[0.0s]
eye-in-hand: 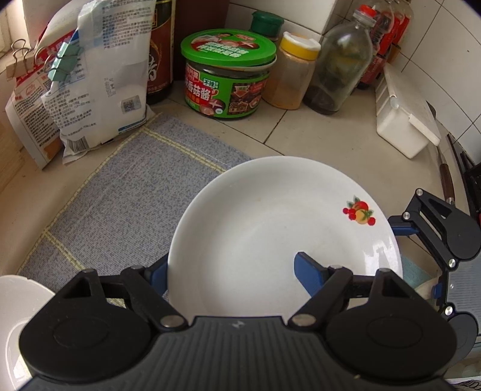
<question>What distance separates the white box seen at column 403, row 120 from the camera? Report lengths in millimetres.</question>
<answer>250 millimetres</answer>
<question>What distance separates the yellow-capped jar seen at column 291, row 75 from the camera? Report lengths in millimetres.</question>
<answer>234 millimetres</answer>
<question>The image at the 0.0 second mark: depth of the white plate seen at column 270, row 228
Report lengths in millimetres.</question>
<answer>162 millimetres</answer>
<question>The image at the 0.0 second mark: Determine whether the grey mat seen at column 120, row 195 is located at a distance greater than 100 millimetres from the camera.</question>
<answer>yep</answer>
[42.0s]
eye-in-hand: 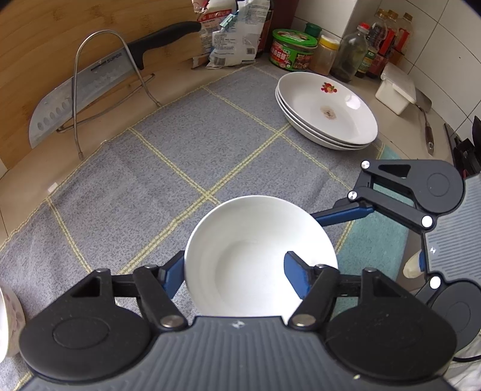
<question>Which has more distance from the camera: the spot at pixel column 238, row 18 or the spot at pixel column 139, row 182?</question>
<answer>the spot at pixel column 238, row 18</answer>
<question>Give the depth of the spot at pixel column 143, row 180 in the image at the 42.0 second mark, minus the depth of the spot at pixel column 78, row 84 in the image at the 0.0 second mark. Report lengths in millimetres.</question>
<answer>112 millimetres</answer>
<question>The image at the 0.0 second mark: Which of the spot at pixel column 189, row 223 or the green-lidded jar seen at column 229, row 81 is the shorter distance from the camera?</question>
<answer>the spot at pixel column 189, row 223</answer>
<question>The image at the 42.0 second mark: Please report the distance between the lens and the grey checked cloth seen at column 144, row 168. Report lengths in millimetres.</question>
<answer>256 millimetres</answer>
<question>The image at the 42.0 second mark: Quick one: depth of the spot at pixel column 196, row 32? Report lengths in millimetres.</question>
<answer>287 millimetres</answer>
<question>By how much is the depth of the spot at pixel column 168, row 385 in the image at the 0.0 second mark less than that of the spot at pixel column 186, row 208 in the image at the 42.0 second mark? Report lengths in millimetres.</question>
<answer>204 millimetres</answer>
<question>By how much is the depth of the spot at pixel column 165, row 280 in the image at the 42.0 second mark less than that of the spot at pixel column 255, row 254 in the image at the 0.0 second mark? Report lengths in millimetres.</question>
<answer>51 millimetres</answer>
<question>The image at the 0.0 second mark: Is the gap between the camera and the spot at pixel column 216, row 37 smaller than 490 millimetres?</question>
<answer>yep</answer>
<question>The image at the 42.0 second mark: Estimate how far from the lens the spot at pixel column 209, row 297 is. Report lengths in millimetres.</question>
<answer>135 millimetres</answer>
